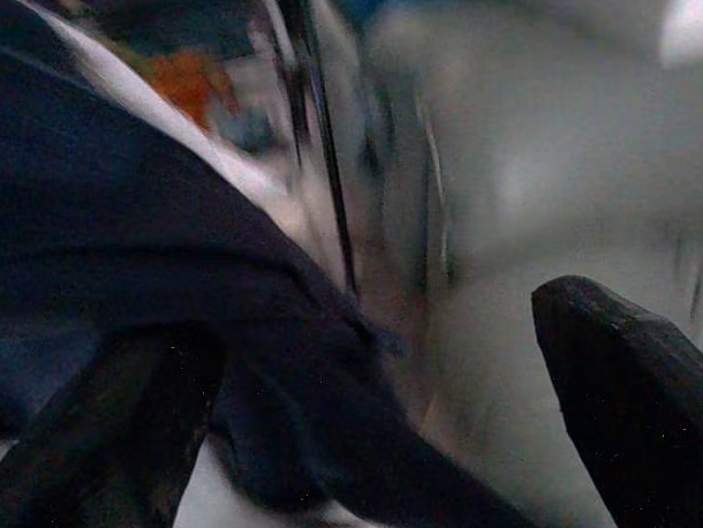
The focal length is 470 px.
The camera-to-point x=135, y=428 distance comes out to 6 cm.
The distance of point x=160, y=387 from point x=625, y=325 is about 7 cm.
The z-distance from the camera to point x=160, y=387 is 7 cm.
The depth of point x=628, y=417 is 7 cm.
